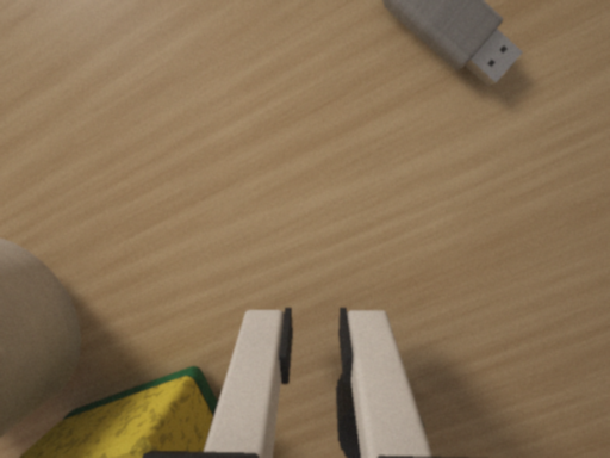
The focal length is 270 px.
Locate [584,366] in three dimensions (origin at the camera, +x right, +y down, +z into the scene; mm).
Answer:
(114, 56, 112)

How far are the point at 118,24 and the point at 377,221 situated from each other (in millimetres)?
125

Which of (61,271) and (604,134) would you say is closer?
(604,134)

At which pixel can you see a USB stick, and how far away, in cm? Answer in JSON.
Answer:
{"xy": [460, 33], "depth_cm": 8.9}

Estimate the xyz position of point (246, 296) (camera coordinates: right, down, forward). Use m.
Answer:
(-0.026, 0.029, 0.119)

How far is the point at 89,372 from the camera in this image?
5.17 inches

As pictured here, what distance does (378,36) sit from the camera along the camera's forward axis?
3.89 inches

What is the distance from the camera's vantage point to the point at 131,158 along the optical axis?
0.113m

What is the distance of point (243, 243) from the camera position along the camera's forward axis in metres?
0.115

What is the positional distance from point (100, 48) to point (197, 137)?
50 mm

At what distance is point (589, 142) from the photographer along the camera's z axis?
0.325ft

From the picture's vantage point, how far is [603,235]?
0.340 feet

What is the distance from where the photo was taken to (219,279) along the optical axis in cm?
11.9

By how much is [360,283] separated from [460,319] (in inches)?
1.72

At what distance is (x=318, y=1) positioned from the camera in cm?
9.8
